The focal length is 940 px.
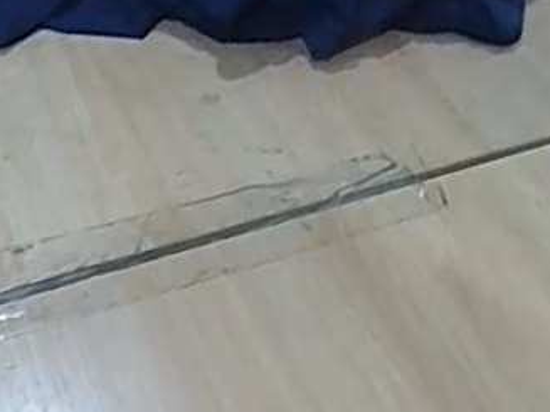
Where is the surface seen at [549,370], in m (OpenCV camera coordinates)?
(0.153, 0.091, 0.551)

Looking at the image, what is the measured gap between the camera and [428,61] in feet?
2.38

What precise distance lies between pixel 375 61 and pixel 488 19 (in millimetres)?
104

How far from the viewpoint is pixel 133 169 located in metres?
0.61

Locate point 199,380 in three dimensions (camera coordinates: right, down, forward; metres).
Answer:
(-0.041, 0.093, 0.518)

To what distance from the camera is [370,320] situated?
21.92 inches

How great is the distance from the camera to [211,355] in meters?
0.53

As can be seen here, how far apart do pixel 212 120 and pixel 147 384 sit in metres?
0.21

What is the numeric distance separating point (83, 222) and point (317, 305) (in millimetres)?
152

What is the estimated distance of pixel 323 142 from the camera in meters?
0.65

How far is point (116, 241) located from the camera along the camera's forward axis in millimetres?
577

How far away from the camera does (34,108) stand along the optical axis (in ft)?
2.10

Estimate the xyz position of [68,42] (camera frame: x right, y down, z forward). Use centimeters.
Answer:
(-15.5, -12.2, 69.2)

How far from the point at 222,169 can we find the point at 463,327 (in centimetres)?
18.1

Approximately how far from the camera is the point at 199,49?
2.311 feet

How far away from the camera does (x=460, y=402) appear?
53.0 cm

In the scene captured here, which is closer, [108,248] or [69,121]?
[108,248]

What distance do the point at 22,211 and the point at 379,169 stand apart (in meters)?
0.24

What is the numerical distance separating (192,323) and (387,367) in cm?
11.1
